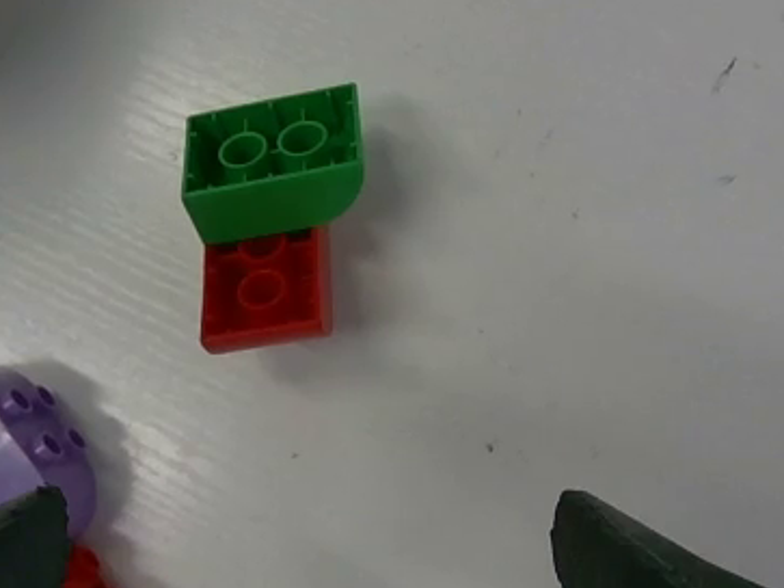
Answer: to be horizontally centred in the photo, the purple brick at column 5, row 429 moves right.
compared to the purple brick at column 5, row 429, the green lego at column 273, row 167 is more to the right in this shot.
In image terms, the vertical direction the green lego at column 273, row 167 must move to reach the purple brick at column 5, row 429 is down.
